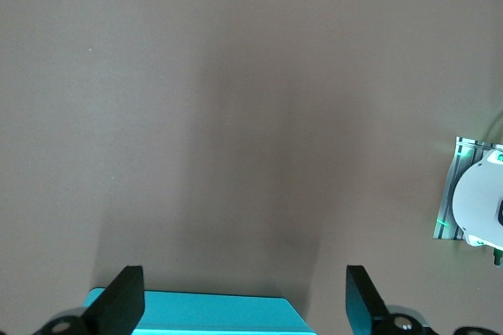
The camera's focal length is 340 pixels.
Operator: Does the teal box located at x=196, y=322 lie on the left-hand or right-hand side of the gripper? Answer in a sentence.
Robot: From the hand's current position, the teal box is to the left.
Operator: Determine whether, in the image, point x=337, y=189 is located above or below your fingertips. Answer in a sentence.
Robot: Point x=337, y=189 appears above the fingertips in the image.
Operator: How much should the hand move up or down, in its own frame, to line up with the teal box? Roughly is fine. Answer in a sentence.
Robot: For the arm to point straight at the teal box, its up/down shift in the gripper's own frame is 199 mm down.
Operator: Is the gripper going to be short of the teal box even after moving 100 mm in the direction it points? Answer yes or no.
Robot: yes
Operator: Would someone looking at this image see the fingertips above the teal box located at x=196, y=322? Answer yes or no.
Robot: Yes.
